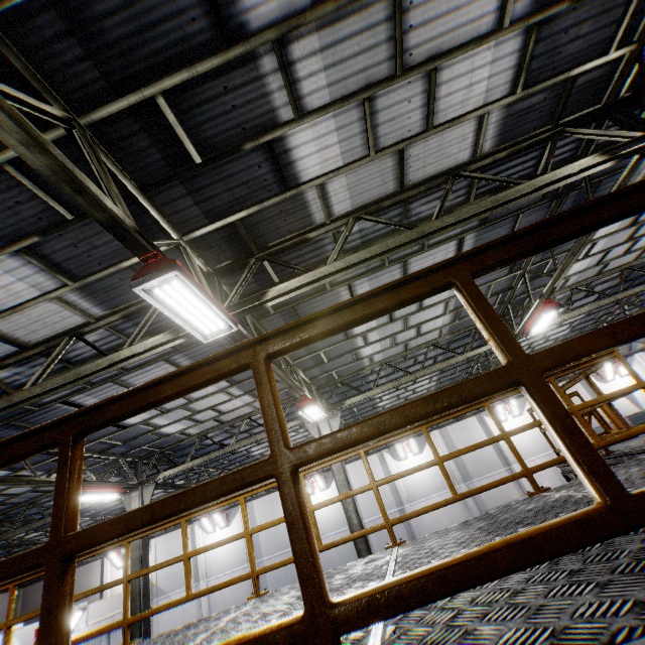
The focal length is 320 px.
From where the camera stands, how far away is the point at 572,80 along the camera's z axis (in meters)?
4.99

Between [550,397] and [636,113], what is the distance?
822 centimetres

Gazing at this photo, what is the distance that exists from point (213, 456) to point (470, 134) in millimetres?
12509

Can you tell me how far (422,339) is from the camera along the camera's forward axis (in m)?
12.0

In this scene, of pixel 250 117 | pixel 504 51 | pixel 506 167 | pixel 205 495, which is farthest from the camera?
pixel 506 167

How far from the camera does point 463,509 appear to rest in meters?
22.1

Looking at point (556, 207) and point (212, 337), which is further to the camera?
point (556, 207)

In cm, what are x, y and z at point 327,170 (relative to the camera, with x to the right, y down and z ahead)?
(7, -238, 505)

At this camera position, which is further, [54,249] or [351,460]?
[351,460]

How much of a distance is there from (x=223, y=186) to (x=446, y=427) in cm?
2485

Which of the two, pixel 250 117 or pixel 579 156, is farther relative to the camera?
pixel 579 156

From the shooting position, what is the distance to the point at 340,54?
3848 millimetres

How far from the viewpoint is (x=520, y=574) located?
1.68 m

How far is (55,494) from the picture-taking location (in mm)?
1416

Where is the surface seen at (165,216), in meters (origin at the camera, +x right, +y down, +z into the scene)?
(-2.35, -1.59, 4.83)

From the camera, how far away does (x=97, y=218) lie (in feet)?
11.0

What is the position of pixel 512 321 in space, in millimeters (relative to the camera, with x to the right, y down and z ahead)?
(6783, -18, 11516)

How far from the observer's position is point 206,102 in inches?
151

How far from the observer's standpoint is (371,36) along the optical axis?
12.5ft

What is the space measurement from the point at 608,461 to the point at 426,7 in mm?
7542

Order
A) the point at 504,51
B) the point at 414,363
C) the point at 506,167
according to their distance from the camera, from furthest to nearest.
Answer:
the point at 414,363 > the point at 506,167 > the point at 504,51

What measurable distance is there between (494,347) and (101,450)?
45.0 ft

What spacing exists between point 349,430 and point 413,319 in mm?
9587
